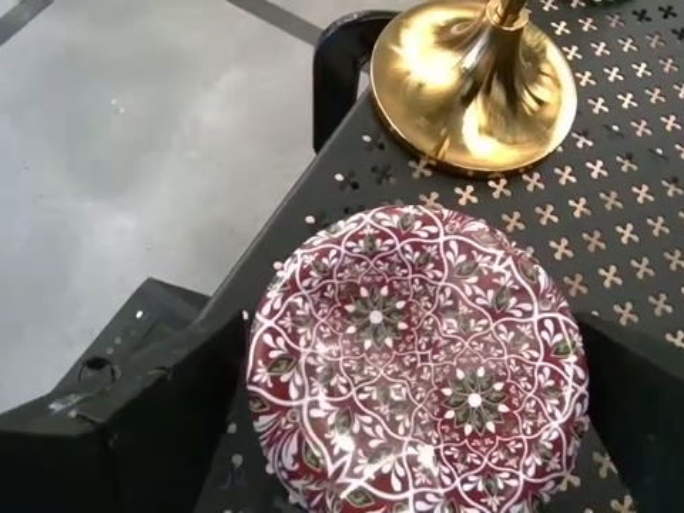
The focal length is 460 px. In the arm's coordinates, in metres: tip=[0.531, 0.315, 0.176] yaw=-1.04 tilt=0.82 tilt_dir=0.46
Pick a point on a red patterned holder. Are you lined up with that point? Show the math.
Red patterned holder: pixel (419, 358)
Going straight down, the gripper lands at: (407, 342)
Gap right in the image: about 0.000 m
Gap up in the image: about -0.007 m
Image right, in the arm's axes = (cos(yaw), sin(yaw)) = (cos(-1.04), sin(-1.04)) = (0.506, -0.862)
Image up, in the arm's axes = (-sin(yaw), cos(yaw)) = (0.862, 0.506)
Move = gap right * image right + gap up * image up = 0.000 * (0.506, -0.862) + (-0.007) * (0.862, 0.506) = (-0.006, -0.004) m
Goal = tip + move = (0.531, 0.315) + (-0.006, -0.004) = (0.525, 0.311) m
Length of the move = sqrt((-0.006)^2 + (-0.004)^2) = 0.007 m
Lined up (within 0.02 m)? 0.007 < 0.02, so yes
